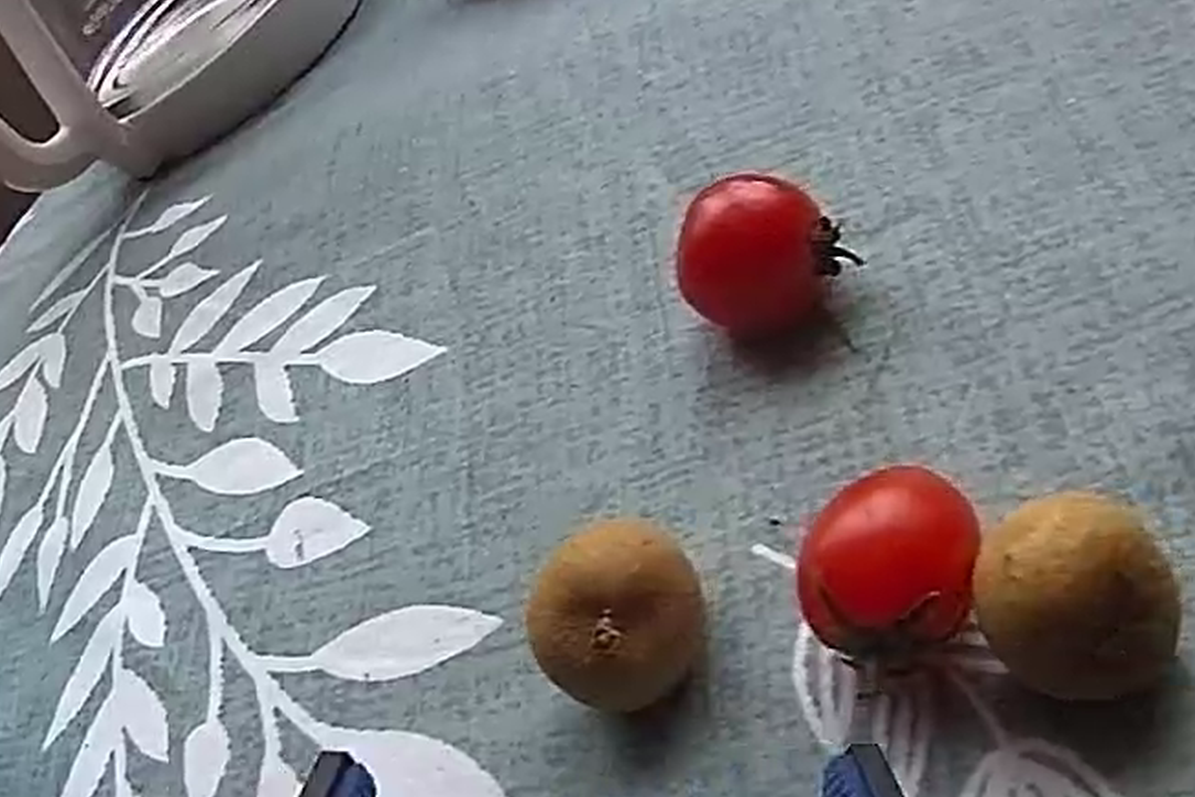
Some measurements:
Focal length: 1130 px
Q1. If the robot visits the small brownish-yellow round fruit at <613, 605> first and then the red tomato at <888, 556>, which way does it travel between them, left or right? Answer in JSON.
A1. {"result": "right"}

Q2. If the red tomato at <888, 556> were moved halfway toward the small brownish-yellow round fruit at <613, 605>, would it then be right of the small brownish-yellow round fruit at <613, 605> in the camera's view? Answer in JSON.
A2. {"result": "yes"}

